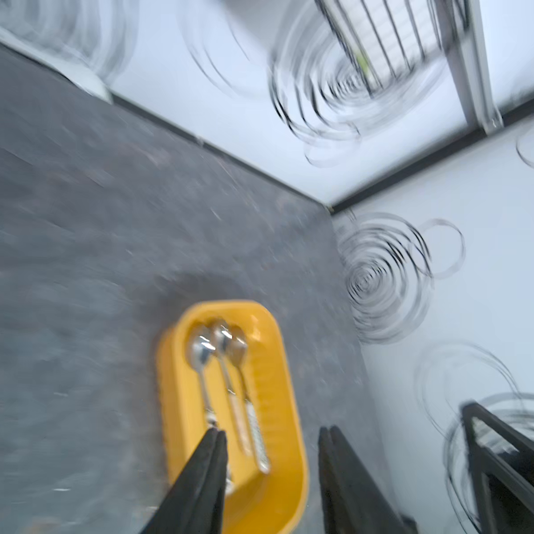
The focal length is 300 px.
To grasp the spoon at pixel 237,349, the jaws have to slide left.
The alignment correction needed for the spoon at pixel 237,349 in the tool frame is 1.9 in to the left and 7.6 in down.
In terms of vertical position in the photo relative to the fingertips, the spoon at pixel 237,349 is further up.
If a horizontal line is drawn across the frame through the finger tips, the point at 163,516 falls below it.
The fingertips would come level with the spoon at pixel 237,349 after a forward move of 10.4 in.
